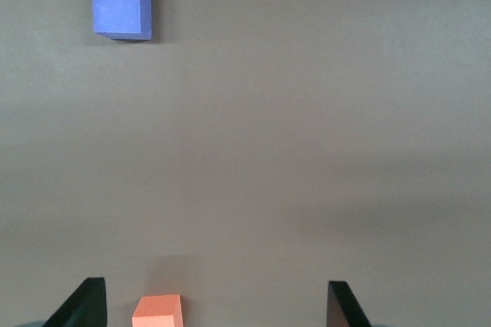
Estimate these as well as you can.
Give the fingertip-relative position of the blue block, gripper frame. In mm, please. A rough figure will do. 139 mm left, 204 mm up, 330 mm forward
